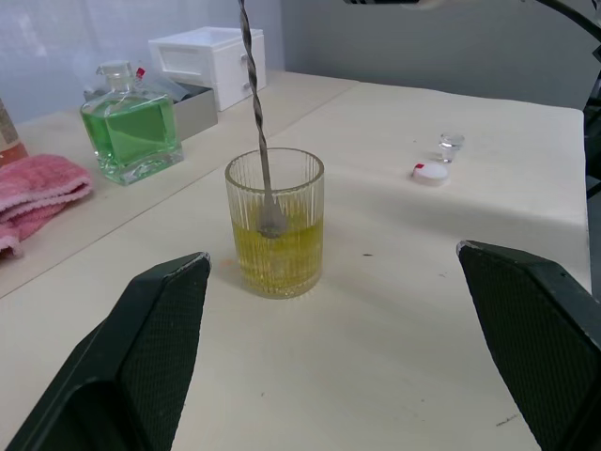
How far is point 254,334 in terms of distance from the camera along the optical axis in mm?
251

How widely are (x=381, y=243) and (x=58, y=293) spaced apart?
0.877 feet

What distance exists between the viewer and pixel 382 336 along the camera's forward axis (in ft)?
0.810

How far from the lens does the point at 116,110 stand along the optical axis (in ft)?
1.334

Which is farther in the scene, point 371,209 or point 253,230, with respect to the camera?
point 371,209

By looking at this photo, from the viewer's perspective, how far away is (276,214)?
0.241 metres

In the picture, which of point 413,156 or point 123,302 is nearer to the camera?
point 123,302

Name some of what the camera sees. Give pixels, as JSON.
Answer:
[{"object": "twisted stem", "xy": [257, 113]}]

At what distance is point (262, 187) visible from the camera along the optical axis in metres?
0.282

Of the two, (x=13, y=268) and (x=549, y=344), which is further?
(x=13, y=268)

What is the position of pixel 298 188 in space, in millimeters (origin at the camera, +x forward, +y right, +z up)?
(234, -1, 23)

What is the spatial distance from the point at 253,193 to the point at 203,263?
0.145 metres

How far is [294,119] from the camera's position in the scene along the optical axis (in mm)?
588

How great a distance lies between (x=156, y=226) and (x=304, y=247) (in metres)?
0.176

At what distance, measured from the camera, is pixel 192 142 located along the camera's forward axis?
528 mm

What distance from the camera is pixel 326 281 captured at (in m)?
0.293

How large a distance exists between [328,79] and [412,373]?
0.692 meters

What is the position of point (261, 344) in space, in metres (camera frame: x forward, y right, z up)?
(0.245, -0.025, -0.079)
